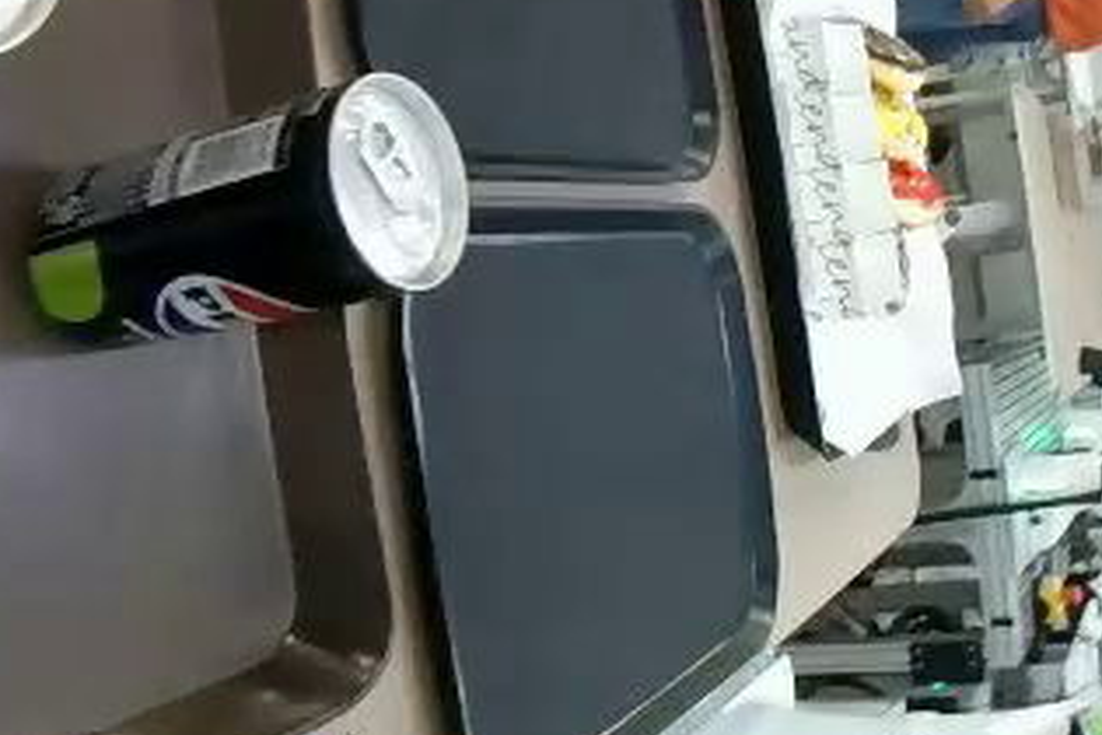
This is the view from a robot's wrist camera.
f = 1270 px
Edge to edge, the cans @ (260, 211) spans 5 cm.
